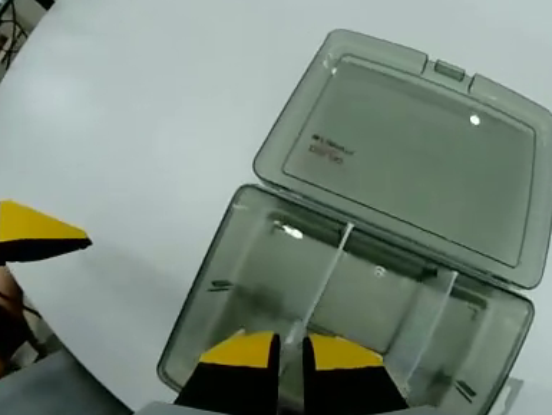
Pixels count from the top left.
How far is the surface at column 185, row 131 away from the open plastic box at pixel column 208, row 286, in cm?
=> 12.5 cm.
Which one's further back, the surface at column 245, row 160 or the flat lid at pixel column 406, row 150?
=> The surface at column 245, row 160.
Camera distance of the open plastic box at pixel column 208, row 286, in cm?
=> 15.3 cm.
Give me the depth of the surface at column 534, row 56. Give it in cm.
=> 16.6 cm.
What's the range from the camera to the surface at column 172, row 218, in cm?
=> 20.7 cm.
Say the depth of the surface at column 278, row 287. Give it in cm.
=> 17.8 cm.
